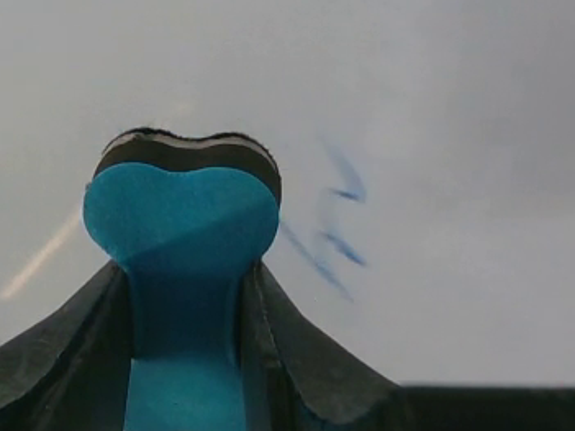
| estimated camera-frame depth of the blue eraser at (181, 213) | 12.3 cm |
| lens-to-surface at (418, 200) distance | 24.0 cm |
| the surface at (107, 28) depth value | 20.2 cm |
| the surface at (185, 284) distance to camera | 13.0 cm |
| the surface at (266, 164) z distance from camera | 12.8 cm |
